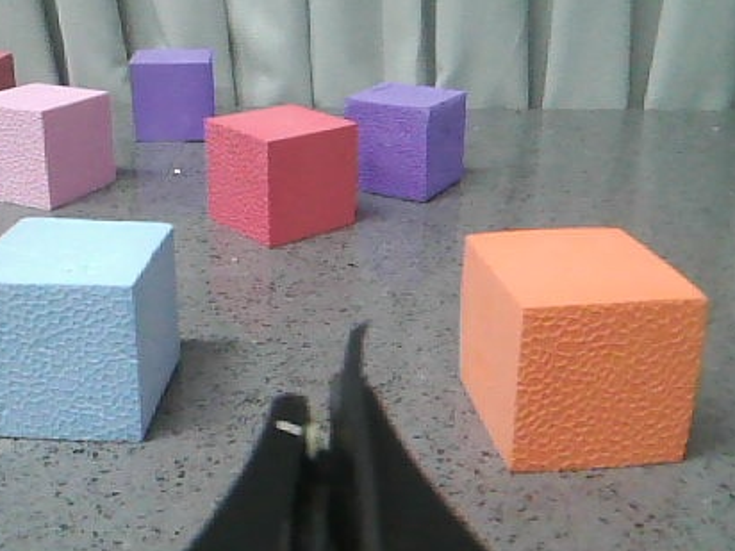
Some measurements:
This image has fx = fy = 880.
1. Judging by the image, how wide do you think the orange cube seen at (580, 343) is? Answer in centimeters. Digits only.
8.4
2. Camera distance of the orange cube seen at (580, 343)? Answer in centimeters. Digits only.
26.9
